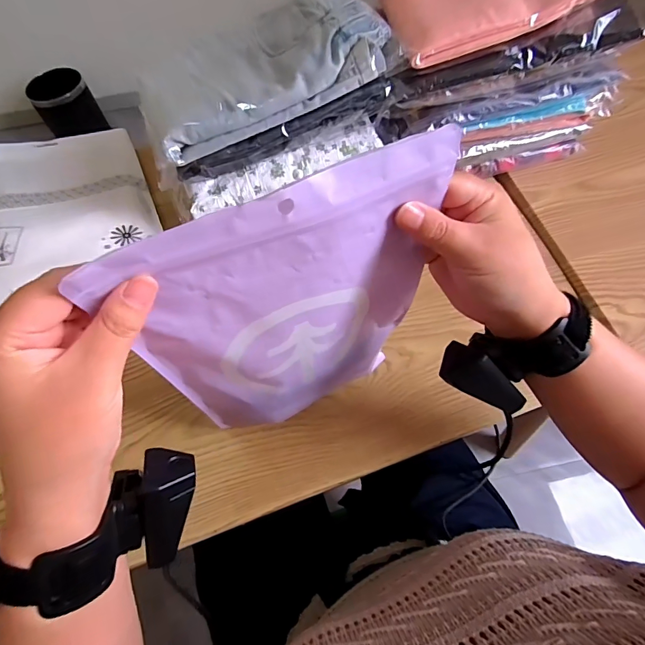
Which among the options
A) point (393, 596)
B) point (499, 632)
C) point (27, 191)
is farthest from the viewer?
point (27, 191)

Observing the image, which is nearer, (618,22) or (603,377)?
(603,377)

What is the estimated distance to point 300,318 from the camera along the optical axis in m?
0.26

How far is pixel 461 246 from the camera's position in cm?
23.2

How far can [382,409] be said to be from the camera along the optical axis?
0.44 meters

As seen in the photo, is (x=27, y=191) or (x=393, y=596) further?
(x=27, y=191)

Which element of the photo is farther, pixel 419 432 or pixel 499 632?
pixel 419 432

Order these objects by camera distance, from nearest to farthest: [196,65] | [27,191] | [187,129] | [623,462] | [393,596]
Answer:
[393,596] → [623,462] → [187,129] → [196,65] → [27,191]

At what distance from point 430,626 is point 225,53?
22.73 inches

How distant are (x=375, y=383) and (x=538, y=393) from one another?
174 millimetres

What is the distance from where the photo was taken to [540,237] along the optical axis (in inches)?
21.55

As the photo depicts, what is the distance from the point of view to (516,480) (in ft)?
3.65

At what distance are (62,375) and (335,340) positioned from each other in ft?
0.61

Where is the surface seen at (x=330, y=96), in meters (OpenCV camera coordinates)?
(0.009, -0.238, 0.421)

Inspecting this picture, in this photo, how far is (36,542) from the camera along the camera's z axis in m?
0.19

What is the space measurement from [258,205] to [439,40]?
36.8 centimetres

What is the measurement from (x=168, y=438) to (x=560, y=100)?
0.60 metres

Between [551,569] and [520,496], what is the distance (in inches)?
39.59

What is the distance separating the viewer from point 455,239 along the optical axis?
9.11 inches

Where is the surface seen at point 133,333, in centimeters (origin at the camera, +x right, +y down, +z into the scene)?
(-8.8, 0.5, 18.7)

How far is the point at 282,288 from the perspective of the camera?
227 mm

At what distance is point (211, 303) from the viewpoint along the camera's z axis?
22.1 centimetres

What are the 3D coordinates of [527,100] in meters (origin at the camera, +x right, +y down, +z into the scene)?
(0.244, -0.265, 0.481)
